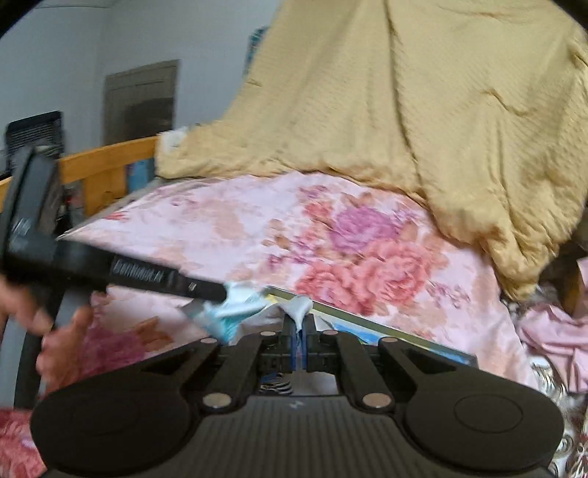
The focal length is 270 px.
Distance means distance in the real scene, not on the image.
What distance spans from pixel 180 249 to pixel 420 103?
70.9 centimetres

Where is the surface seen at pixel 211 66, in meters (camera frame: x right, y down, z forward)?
(-0.437, -0.957, 1.087)

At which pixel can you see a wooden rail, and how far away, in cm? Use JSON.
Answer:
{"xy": [107, 162], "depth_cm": 48.6}

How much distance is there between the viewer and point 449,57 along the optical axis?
1.933ft

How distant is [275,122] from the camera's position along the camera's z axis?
0.771 m

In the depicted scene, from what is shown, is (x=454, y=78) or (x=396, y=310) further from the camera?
(x=454, y=78)

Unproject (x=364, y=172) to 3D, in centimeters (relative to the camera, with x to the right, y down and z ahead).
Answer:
(15.4, -19.1, 59.9)

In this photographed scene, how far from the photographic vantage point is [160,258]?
391mm

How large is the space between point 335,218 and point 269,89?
613mm

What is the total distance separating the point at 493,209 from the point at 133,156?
0.821 m

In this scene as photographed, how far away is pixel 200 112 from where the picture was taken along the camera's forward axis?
1.217 m

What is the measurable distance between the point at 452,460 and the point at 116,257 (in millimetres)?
166

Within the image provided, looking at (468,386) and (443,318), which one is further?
(443,318)

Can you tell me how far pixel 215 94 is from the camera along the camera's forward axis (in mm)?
1144

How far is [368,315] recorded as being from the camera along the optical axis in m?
0.448

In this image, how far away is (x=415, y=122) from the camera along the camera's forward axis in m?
0.616

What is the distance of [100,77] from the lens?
1424 mm

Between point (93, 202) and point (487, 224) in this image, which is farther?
point (93, 202)
